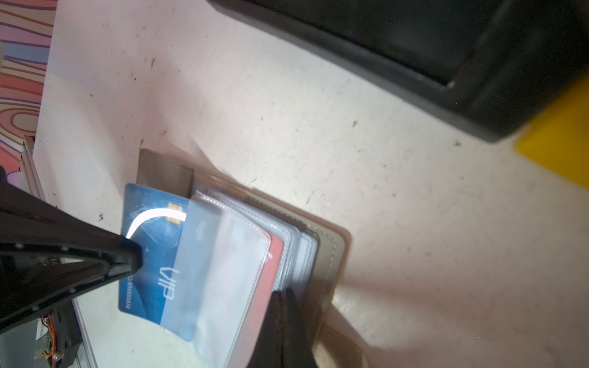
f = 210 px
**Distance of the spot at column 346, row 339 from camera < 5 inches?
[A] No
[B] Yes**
B

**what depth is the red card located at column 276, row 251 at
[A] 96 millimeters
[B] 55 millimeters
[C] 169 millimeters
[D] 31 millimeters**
A

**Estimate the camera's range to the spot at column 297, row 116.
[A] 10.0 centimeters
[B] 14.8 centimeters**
A

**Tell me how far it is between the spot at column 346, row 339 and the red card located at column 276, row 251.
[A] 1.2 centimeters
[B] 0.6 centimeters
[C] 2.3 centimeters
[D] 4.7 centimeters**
D

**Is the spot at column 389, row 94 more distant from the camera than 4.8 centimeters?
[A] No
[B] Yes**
B

